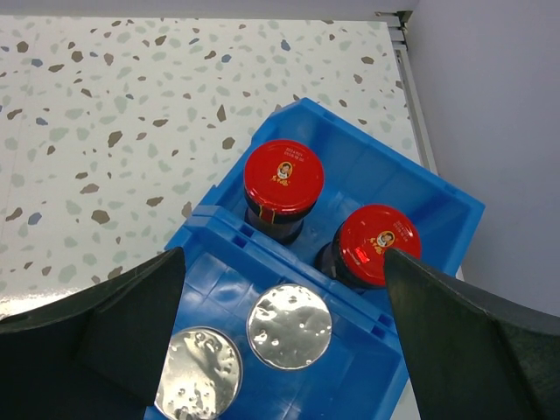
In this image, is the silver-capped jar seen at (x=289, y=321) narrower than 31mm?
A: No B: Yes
A
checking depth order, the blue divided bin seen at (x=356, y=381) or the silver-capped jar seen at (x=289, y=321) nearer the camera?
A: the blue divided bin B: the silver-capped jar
B
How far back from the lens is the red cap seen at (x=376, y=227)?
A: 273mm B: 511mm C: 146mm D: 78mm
A
